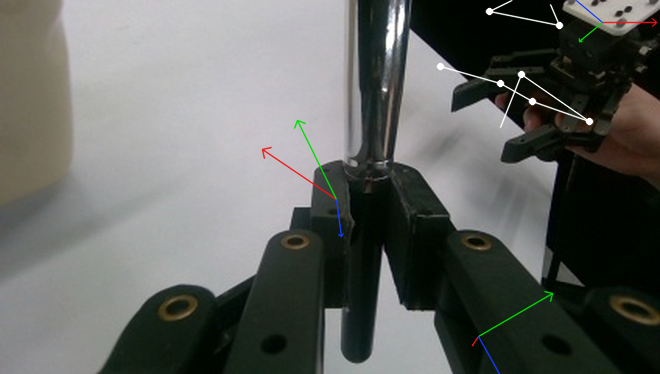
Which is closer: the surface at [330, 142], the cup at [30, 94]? The cup at [30, 94]
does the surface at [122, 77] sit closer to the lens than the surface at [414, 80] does Yes
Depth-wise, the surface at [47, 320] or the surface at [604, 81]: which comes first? The surface at [47, 320]
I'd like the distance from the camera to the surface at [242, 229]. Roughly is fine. Approx. 20 centimeters
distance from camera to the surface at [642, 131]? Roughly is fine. Approx. 31 centimeters
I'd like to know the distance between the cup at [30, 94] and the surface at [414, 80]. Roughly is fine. Approx. 39 centimeters
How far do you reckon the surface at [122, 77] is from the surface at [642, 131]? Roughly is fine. Approx. 43 centimeters
